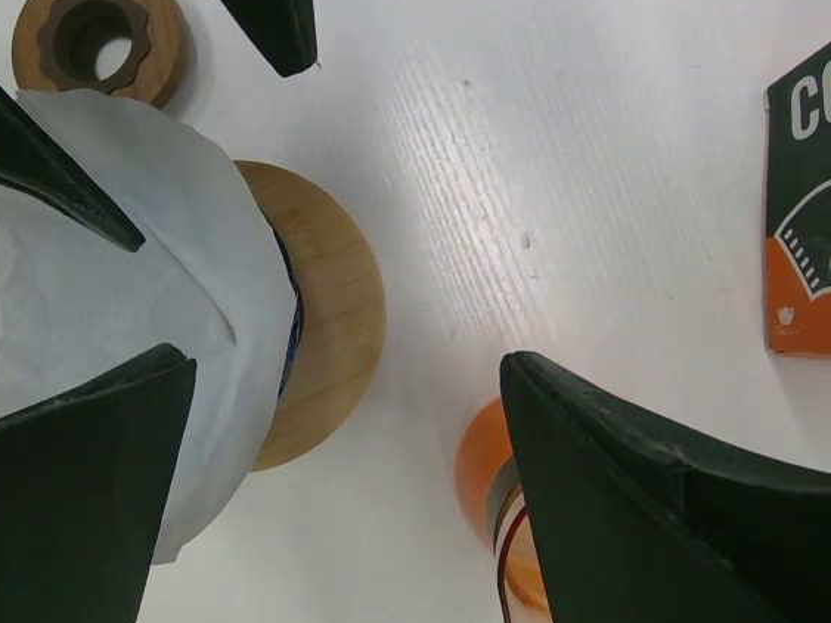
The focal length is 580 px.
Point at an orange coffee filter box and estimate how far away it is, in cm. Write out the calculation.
Location: (799, 96)
Edge pixels: (797, 67), (797, 355)
Apparent size = 355 - 67 = 288 px
Physical size ≈ 13.1 cm
Distance from the camera = focal length * physical size / apparent size = 580 * 13.1 / 288 = 26.4 cm
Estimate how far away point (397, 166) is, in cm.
31.0
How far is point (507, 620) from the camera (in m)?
0.167
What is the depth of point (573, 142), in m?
0.297
